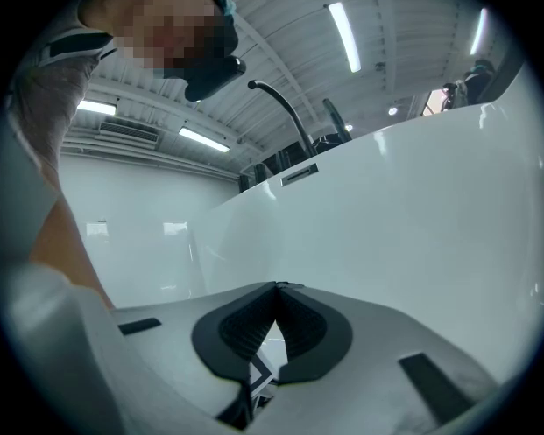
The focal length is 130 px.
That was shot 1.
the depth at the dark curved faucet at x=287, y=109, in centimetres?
37.5 cm

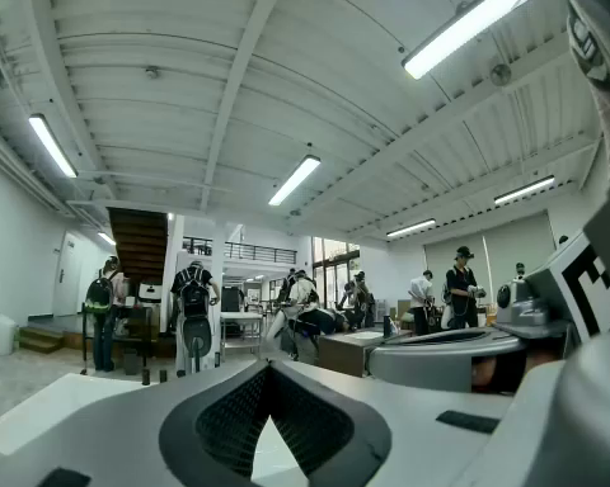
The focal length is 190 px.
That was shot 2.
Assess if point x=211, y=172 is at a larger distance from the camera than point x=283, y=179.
no

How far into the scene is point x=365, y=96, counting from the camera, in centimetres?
158.8 cm

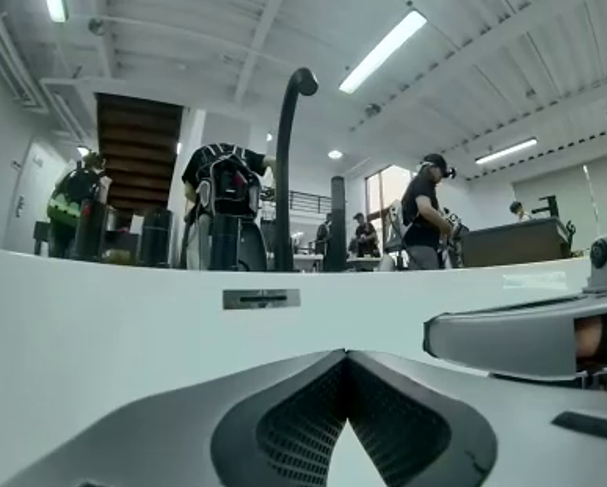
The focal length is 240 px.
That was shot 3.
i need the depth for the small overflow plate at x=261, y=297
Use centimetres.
33.2 cm

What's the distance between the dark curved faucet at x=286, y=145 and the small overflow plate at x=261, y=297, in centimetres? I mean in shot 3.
26.1 cm

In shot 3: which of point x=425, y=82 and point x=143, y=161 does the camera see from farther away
point x=143, y=161

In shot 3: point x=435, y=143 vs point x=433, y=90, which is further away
point x=435, y=143

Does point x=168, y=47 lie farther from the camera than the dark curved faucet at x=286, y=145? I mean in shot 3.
yes

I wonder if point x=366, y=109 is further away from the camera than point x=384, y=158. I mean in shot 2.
no

